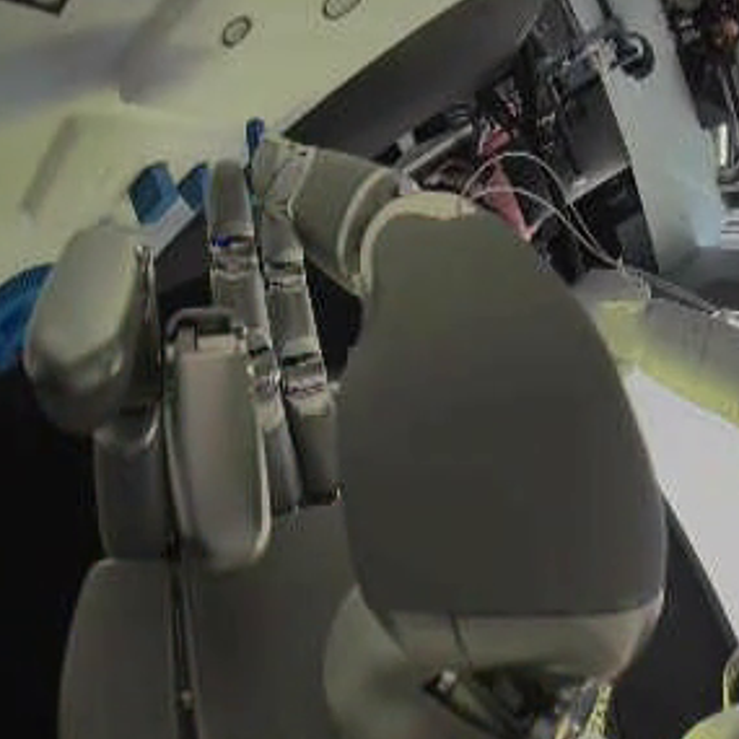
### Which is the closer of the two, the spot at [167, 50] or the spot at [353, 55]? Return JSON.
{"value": "spot at [167, 50]"}

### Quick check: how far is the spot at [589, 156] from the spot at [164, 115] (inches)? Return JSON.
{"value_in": 57.3}

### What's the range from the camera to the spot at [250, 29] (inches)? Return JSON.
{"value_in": 4.0}

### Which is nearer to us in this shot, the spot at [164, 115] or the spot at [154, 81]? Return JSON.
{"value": "spot at [154, 81]"}

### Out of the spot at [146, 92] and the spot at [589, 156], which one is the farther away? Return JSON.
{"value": "spot at [589, 156]"}

